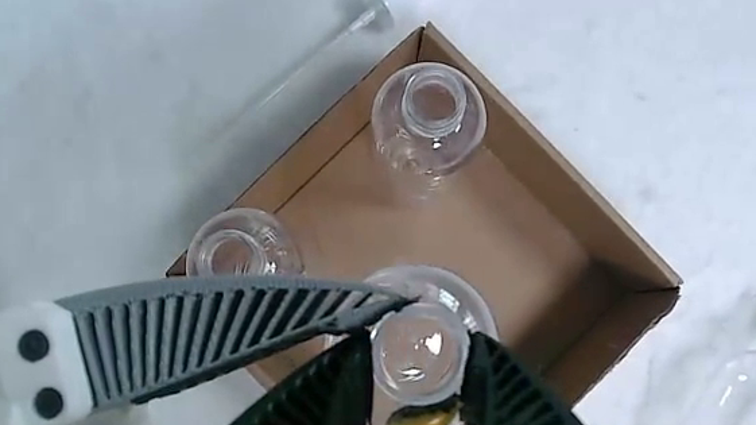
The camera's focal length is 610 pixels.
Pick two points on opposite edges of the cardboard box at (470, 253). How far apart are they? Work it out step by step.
True size ≈ 16.5 cm
Opposite edges: (329, 111), (596, 381)
Size in the image = sqrt((596 - 329)^2 + (381 - 111)^2) = 380 px
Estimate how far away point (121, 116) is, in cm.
29.7
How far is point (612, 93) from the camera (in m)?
0.309
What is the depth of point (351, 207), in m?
0.302
